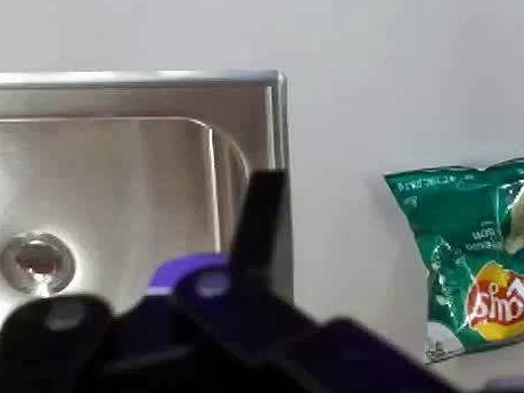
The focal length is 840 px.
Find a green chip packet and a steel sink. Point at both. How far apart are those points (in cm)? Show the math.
Green chip packet: pixel (492, 256), depth ~ 62.0 cm
Steel sink: pixel (111, 194), depth ~ 64.9 cm
Offset in the image plane ~ 29.5 cm
Depth offset = 64.9 - 62.0 = 2.9 cm
Straight-line distance = sqrt(offset in the image plane**2 + depth offset**2) = sqrt(29.5**2 + 2.9**2) = 29.6 cm
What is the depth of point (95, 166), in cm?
64.1
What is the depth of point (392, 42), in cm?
58.1
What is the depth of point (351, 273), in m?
0.641
